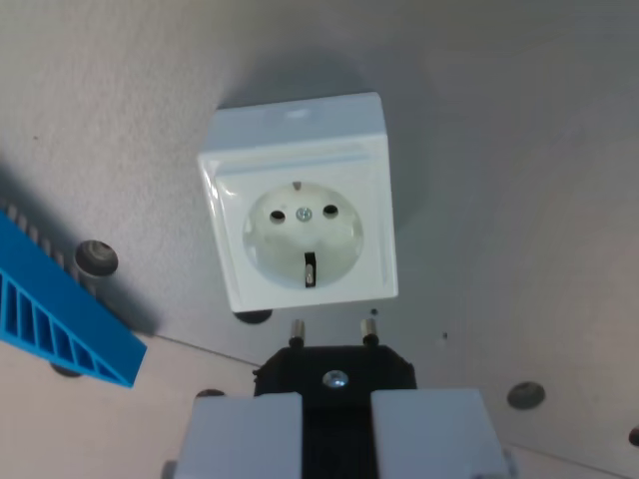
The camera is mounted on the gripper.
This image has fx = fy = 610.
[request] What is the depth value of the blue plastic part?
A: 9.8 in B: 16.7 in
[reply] A: 9.8 in
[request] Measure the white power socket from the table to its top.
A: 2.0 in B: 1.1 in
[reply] A: 2.0 in
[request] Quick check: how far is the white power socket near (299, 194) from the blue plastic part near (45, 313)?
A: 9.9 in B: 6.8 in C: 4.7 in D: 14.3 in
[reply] C: 4.7 in
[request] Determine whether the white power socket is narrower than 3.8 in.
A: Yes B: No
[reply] A: Yes
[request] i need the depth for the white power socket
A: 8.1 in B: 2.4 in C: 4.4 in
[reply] A: 8.1 in
